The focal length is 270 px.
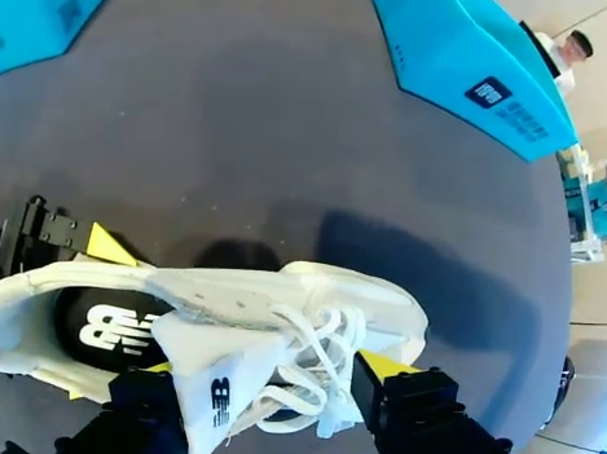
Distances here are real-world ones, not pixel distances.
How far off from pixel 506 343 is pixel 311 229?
0.36 meters

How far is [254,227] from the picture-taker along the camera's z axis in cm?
21.1

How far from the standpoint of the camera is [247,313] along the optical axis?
111 millimetres

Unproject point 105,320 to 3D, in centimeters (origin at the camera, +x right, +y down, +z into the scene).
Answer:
(-12.2, 5.5, 12.8)

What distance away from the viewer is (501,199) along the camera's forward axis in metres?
0.34

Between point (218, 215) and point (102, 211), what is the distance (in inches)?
3.80

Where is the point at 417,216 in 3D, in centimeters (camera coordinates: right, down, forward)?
(11.9, -1.3, 26.8)

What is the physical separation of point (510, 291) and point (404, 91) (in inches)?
12.76

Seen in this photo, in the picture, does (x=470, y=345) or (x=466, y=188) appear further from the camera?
(x=466, y=188)

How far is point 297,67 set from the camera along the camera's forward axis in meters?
0.25

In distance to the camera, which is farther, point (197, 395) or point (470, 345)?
point (470, 345)

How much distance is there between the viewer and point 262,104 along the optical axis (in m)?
0.23

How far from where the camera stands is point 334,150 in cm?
24.7

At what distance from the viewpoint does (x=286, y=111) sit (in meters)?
0.24

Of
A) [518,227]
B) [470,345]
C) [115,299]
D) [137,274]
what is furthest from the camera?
[518,227]

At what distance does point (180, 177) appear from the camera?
0.20 m

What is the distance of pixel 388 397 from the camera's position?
71 mm

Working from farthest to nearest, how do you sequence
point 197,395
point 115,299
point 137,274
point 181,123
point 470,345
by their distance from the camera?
point 470,345 > point 181,123 > point 115,299 > point 137,274 > point 197,395

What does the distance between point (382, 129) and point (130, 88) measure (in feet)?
0.85

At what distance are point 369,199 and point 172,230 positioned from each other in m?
0.17

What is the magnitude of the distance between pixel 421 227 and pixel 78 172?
12.98 inches

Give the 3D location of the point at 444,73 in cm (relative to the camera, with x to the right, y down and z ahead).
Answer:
(16.8, -18.5, 25.4)
